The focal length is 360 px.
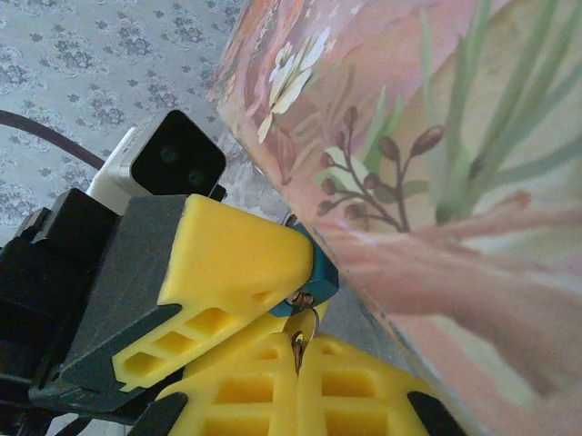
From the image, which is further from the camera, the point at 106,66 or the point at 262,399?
the point at 106,66

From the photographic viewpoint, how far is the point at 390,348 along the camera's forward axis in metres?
0.14

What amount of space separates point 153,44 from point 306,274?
56.6 cm

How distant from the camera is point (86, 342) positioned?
8.5 cm

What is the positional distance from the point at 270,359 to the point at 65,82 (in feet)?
1.85

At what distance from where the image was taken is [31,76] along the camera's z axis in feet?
1.56

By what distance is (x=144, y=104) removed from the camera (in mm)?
538

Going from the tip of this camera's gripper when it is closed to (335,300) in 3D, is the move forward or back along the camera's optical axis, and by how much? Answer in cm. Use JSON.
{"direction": "forward", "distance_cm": 9.1}

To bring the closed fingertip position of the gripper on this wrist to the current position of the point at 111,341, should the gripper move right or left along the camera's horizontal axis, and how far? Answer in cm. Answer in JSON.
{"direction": "left", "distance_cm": 4.2}

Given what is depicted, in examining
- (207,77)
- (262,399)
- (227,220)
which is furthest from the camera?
(207,77)

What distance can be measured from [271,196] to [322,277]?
209mm

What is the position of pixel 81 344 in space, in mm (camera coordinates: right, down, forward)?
(-52, 31, 86)

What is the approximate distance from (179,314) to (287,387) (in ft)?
0.10

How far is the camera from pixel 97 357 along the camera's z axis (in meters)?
0.08

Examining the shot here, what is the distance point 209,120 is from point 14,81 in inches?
10.30

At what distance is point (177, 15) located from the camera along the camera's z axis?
547 mm

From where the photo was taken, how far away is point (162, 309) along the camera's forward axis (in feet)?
0.25

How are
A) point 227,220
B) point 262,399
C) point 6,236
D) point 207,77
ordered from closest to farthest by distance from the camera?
1. point 262,399
2. point 227,220
3. point 6,236
4. point 207,77

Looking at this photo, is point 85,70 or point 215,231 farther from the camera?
point 85,70

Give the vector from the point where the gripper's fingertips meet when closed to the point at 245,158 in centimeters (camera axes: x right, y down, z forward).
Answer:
(-5.3, -10.1, 30.1)

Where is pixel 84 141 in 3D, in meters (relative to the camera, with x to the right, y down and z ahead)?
(-0.302, -0.110, 0.510)

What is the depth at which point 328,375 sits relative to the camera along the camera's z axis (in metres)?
0.07

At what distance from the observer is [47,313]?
0.350 feet

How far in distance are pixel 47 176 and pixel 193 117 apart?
22.5cm

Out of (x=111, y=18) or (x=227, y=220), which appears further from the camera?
(x=111, y=18)

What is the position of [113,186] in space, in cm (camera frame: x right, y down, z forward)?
(-8.0, -1.4, 15.7)

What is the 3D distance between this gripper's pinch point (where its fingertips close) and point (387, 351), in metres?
0.07
